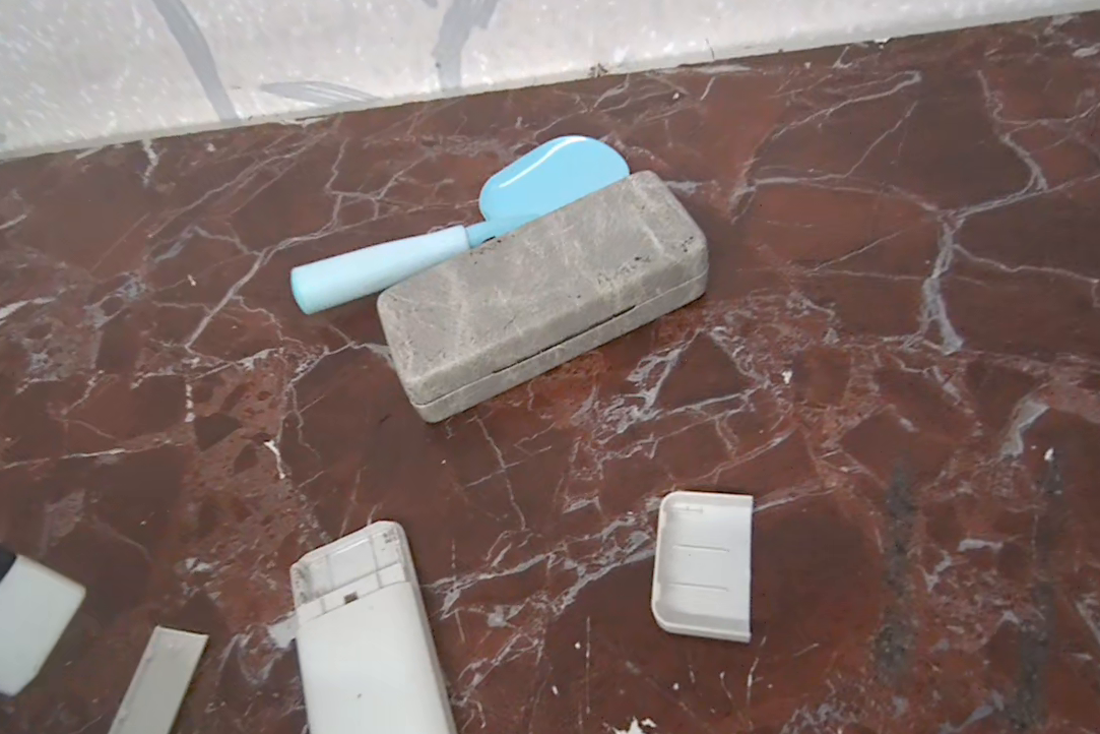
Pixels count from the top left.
length the grey case at (599, 265) please
Options: 309 millimeters | 82 millimeters | 600 millimeters | 159 millimeters
159 millimeters
Tell me the distance from the camera to the blue scoop at (566, 168).
Options: 403 millimeters | 586 millimeters | 851 millimeters | 277 millimeters
403 millimeters
distance the grey case at (599, 265) and the blue scoop at (566, 168)
Options: 22 millimeters | 60 millimeters | 98 millimeters | 37 millimeters
98 millimeters
From this photo, how wide is the grey case at (599, 265)?
Options: 35 millimeters | 140 millimeters | 70 millimeters
70 millimeters
The grey case at (599, 265) is how far from the camera?
Options: 610 millimeters | 1113 millimeters | 334 millimeters | 183 millimeters
334 millimeters
